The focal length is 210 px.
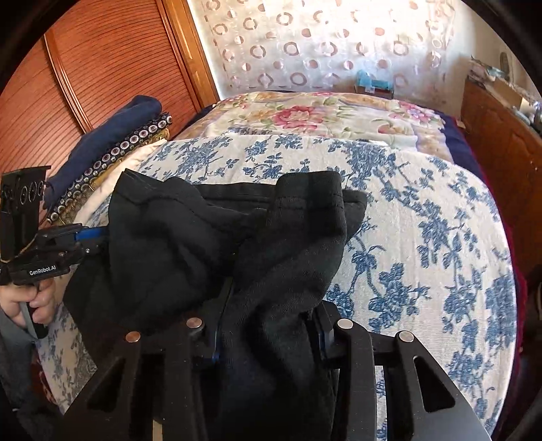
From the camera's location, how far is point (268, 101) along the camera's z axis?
3.578ft

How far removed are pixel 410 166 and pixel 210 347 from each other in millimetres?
233

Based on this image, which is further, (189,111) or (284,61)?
(284,61)

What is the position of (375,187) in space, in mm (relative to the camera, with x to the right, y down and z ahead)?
(95, -39, 174)

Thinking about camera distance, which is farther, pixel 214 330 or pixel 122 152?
pixel 122 152

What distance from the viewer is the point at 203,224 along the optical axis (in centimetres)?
15.8

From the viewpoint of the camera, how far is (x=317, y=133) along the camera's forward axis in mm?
799

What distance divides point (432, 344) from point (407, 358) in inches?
2.76

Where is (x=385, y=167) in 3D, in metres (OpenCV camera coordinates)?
(0.117, -0.064, 0.187)

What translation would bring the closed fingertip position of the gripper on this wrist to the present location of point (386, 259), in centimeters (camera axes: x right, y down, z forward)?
(8.0, -1.7, 0.3)

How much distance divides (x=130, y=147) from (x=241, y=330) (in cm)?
38.0

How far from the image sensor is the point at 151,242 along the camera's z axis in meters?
0.15

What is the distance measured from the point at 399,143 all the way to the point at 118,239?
935mm

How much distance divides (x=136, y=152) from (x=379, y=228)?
0.40 meters

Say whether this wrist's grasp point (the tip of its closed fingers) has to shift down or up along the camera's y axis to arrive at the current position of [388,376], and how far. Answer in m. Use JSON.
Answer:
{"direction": "down", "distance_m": 0.019}

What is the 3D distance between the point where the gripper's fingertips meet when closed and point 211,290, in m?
0.04

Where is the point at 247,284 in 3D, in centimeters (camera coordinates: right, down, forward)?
(-1.2, 2.8, 10.9)

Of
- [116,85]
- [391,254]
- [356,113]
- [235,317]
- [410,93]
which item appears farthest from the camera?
[410,93]

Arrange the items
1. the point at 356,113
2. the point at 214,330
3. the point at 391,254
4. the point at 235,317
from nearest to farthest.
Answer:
the point at 214,330, the point at 235,317, the point at 391,254, the point at 356,113

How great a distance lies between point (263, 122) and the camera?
3.072 feet

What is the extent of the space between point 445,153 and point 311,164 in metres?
0.84

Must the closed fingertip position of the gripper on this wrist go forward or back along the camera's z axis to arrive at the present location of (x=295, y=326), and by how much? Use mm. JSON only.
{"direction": "back", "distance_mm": 36}

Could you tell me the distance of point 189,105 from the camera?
3.520ft

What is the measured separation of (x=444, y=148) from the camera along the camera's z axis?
0.64m

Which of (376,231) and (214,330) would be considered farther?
(376,231)

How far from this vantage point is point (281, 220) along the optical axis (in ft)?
0.42

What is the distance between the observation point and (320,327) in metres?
0.08
